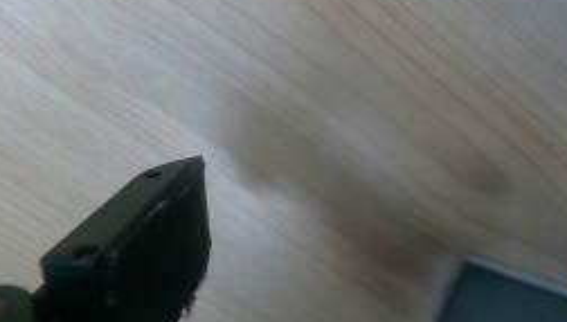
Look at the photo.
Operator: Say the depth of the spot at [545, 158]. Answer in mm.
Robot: 116 mm
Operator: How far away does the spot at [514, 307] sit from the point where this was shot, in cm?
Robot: 12.5 cm
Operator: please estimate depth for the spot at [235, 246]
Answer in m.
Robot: 0.135 m
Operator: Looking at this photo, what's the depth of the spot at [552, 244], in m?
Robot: 0.121 m
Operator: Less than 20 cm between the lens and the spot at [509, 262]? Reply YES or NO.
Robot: YES
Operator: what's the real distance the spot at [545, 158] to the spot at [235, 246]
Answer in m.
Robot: 0.084 m
